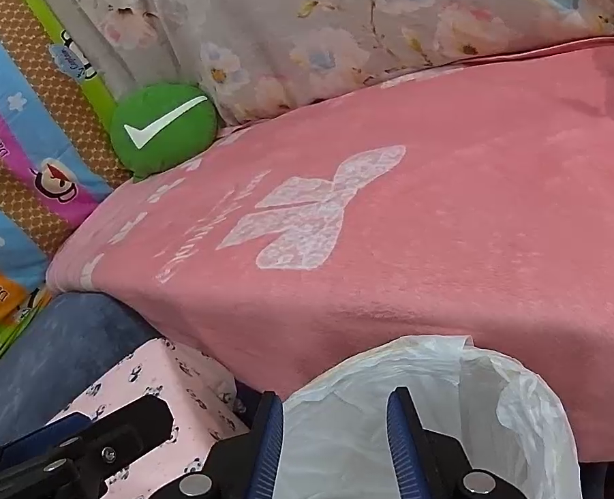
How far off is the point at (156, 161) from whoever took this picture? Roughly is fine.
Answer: about 1.25 metres
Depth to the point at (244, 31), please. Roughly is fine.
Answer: about 1.00 metres
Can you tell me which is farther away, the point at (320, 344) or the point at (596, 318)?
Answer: the point at (320, 344)
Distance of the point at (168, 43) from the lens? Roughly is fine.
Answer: about 1.15 metres
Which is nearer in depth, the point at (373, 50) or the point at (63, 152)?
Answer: the point at (373, 50)
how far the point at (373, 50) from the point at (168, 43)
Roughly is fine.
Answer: about 0.65 metres
